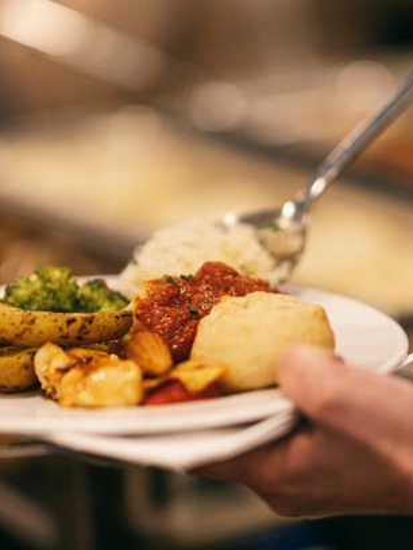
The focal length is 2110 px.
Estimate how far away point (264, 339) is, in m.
0.94
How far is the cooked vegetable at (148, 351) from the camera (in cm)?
94.6
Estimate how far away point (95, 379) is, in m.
0.92
